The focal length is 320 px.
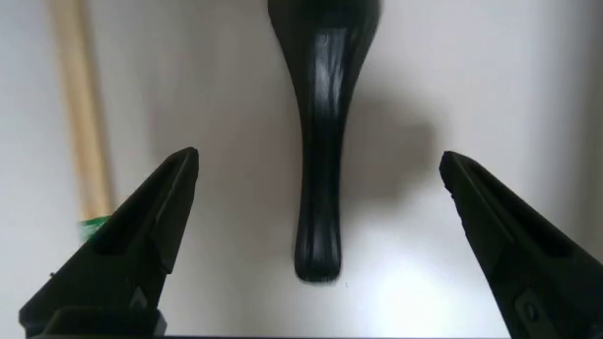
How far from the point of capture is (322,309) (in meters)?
0.189

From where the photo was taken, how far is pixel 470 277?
18.4 centimetres

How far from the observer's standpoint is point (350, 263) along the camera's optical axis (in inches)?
7.25

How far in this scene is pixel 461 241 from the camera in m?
0.182

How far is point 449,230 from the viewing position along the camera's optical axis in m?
0.178

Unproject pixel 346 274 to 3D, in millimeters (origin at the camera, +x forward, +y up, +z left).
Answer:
(187, -61, -26)

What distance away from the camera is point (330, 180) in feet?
0.545

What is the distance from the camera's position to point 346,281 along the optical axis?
18.7 centimetres

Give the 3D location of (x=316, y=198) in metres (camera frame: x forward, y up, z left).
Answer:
(0.166, -0.015, -0.008)

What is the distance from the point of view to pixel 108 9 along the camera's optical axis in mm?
154

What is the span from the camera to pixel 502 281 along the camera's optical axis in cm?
9.4
